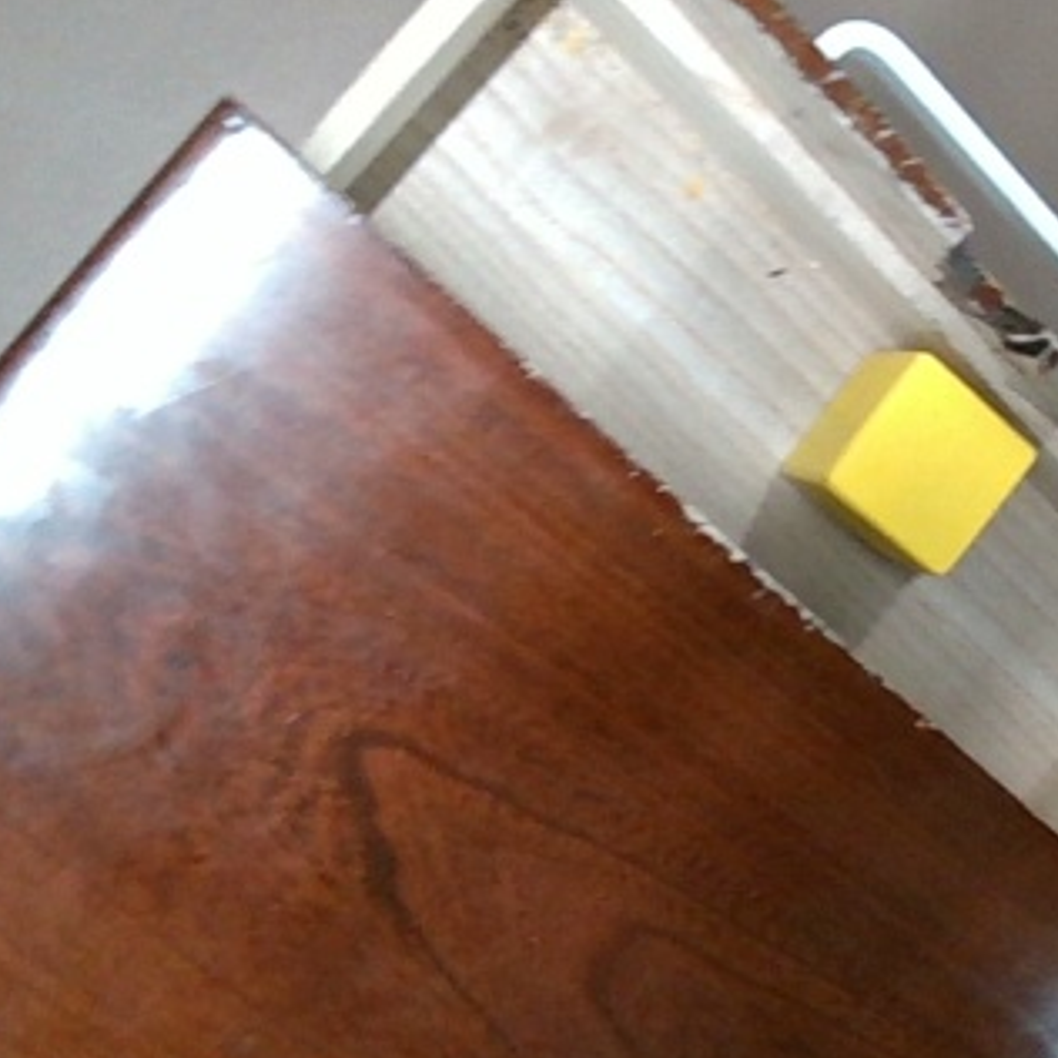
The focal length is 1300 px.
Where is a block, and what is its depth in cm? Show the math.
Position in the image: (909, 450)
Edge pixels: (838, 397), (990, 518)
Size in the image = sqrt((990 - 838)**2 + (518 - 397)**2) = 194 px
Physical size ~ 6.0 cm
Depth = focal length * physical size / size in the image = 1300 * 6.0 / 194 = 40.2 cm
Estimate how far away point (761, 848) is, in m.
0.352
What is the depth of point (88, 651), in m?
0.305
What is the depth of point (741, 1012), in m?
0.362
